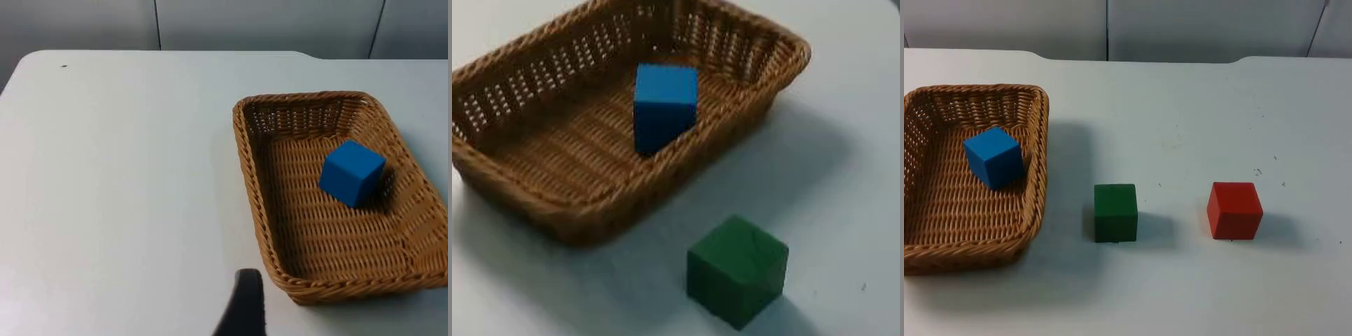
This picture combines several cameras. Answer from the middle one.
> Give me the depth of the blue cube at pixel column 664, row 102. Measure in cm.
58.4cm.
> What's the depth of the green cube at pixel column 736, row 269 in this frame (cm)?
48.9cm.
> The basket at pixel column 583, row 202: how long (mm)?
296mm.
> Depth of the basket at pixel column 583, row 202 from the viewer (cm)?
49.9cm.
